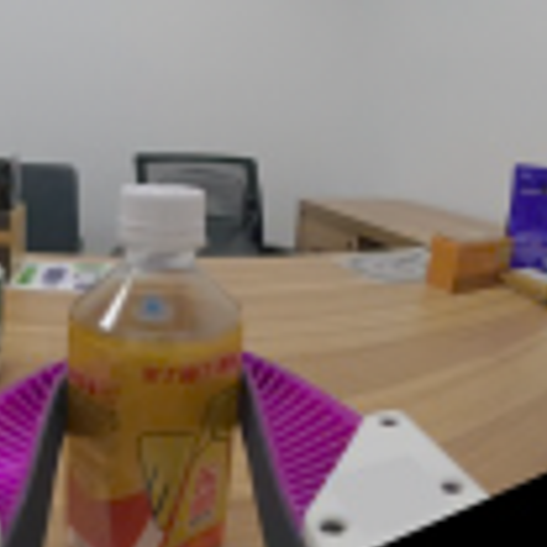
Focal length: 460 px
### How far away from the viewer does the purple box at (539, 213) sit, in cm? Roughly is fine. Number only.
73

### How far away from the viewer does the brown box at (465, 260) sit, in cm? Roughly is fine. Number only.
67

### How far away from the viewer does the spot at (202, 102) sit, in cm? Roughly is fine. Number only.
177

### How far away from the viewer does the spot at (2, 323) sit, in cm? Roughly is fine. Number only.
31

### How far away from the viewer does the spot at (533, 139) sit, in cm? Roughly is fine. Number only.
121

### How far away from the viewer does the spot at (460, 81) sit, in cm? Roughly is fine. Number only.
146

